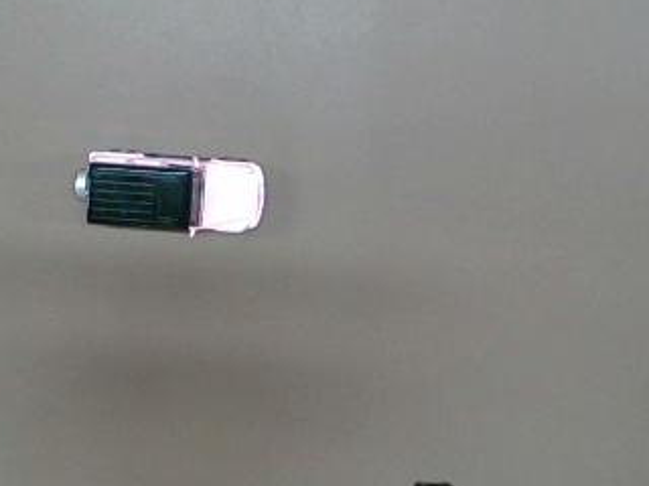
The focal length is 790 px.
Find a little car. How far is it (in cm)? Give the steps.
Position in the image: (167, 193)
Edges: (75, 186), (265, 200)
Apparent size = sqrt((265 - 75)**2 + (200 - 186)**2) = 191 px
True size ~ 13.3 cm
Distance from the camera = focal length * true size / apparent size = 790 * 13.3 / 191 = 55.0 cm
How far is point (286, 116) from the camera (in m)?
0.576
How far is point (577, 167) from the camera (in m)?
0.581
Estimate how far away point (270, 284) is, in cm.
59.4
